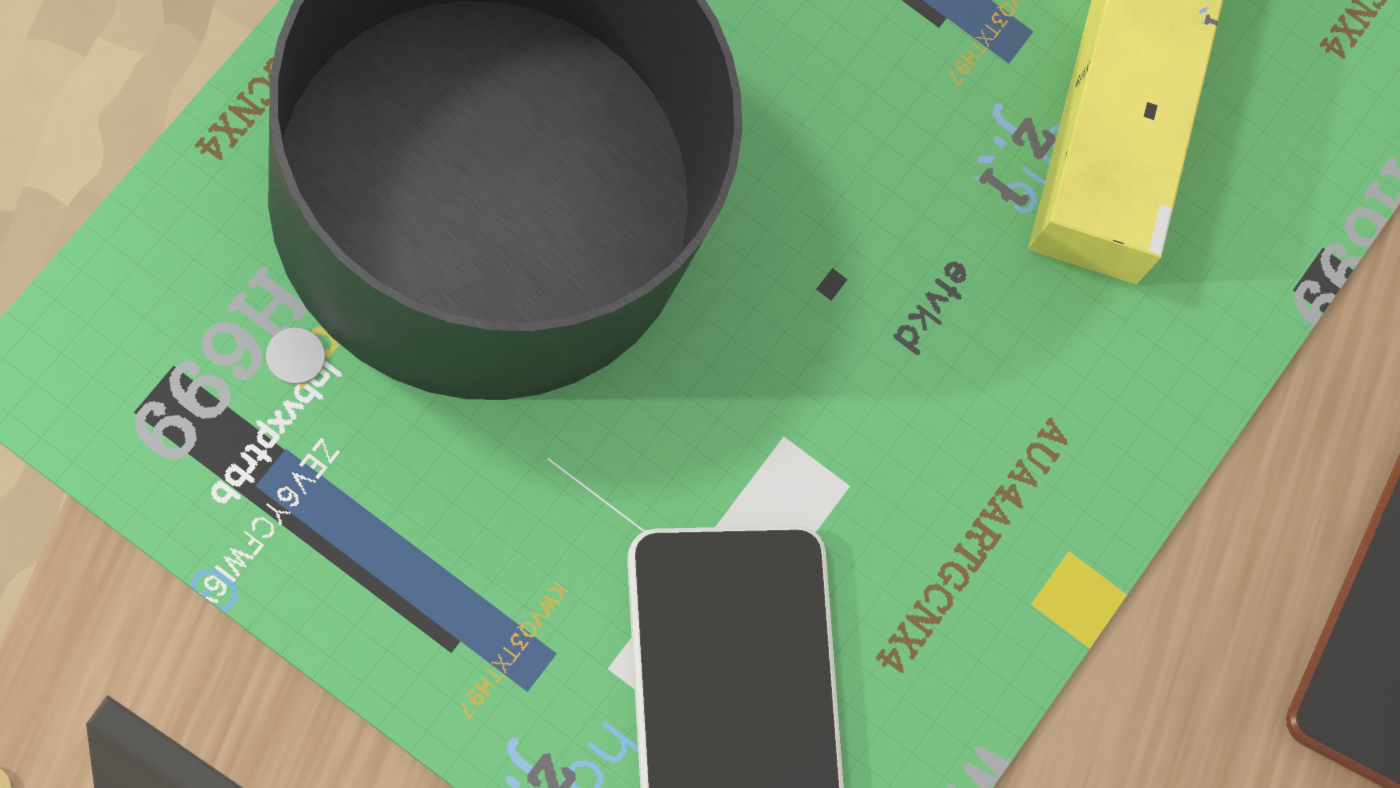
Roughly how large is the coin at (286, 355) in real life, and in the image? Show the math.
True size ≈ 2.2 cm
Edges: (266, 355), (324, 355)
Size in the image = 324 − 266 = 58 px
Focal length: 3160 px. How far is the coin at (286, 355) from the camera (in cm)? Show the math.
Depth = focal length × true size / size in the image = 3160 × 2.2 / 58 = 119.9 cm
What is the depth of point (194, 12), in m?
1.96
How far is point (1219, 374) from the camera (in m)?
1.25
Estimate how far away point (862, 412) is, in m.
1.22
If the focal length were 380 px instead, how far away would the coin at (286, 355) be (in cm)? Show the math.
Depth = focal length × true size / size in the image = 380 × 2.2 / 58 = 14.4 cm
